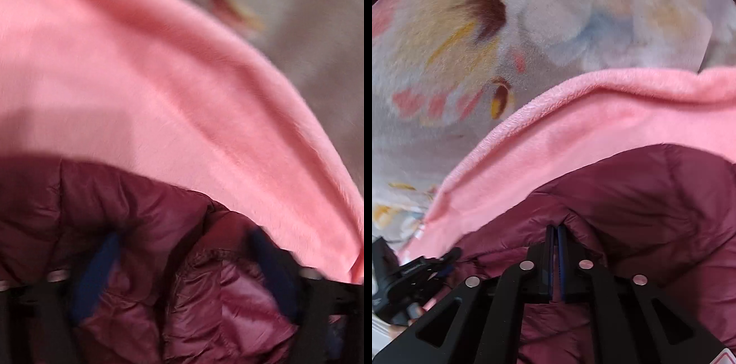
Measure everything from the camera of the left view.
Q: Need depth of the maroon quilted puffer jacket at (32,218) from the camera. Report lengths in m. Answer in JSON.
A: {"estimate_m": 0.095}
Q: The spot at pixel (71,45) or the spot at pixel (296,284): which one is farther away from the camera? Answer in JSON.
A: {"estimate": "spot at pixel (71,45)"}
Q: From where the camera is, is the spot at pixel (295,82) the more distant one compared to the spot at pixel (321,185)? Answer in JSON.
A: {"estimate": false}
Q: Depth of the spot at pixel (37,25) from the viewer (m)? Answer in JSON.
A: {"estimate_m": 0.096}
